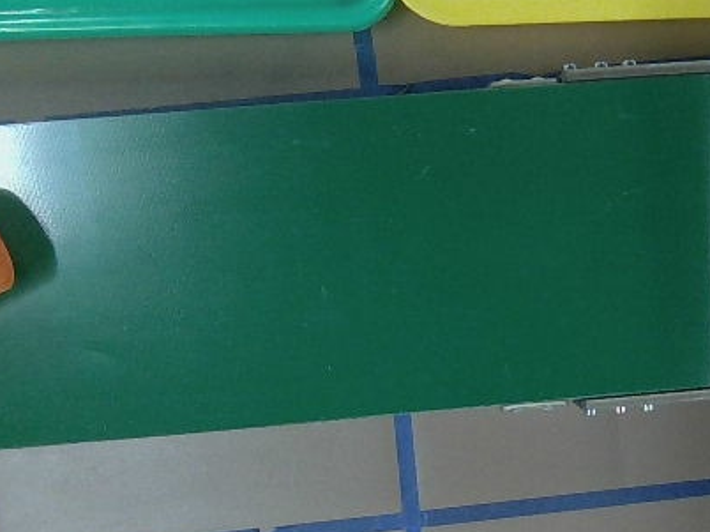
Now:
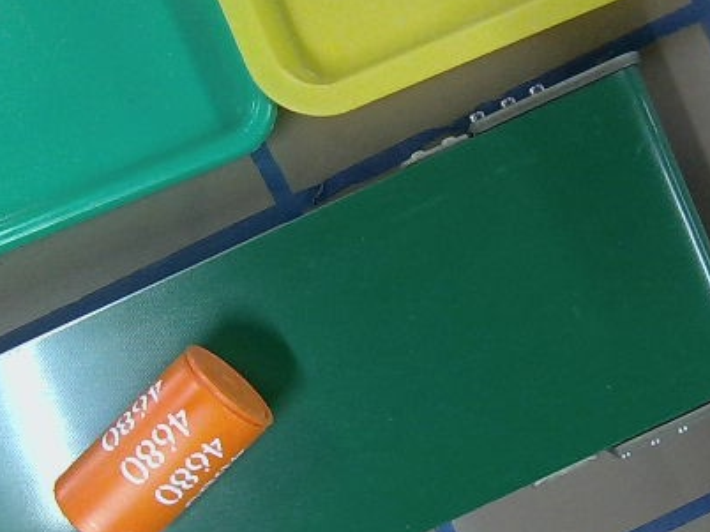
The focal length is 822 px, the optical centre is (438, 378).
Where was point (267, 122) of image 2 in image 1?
[381, 10]
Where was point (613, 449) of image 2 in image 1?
[581, 402]
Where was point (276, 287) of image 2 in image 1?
[342, 150]
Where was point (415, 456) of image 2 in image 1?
[409, 345]
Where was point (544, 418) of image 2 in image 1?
[534, 351]
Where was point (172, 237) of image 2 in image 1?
[257, 83]
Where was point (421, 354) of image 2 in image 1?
[447, 256]
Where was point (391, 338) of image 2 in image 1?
[426, 232]
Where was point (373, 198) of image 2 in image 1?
[455, 103]
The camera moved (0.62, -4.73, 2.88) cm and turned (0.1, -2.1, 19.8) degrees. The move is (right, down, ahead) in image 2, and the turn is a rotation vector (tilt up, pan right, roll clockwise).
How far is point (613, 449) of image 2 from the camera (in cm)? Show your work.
Match in image 1: (581, 402)
Lens distortion: small
Without the rotation = (581, 402) rotated by (-0.1, 2.1, -19.8) degrees = (612, 348)
Disparity in y = 348 - 449 = -101 px
Pixels from centre = 348 - 378 = -30 px
Depth = (focal length · move down - pixels from centre · move ahead) / disparity = (822 · (-4.73) - (-30) · 2.88) / (-101) = (-3888.06 - (-86.4)) / (-101) = -3801.66 / (-101) = 37.6 cm
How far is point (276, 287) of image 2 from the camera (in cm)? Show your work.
Match in image 1: (342, 150)
Lens distortion: small
Without the rotation = (342, 150) rotated by (-0.1, 2.1, -19.8) degrees = (301, 193)
Disparity in y = 193 - 287 = -94 px
Pixels from centre = 193 - 378 = -185 px
Depth = (focal length · move down - pixels from centre · move ahead) / disparity = (822 · (-4.73) - (-185) · 2.88) / (-94) = (-3888.06 - (-532.8)) / (-94) = -3355.26 / (-94) = 35.7 cm
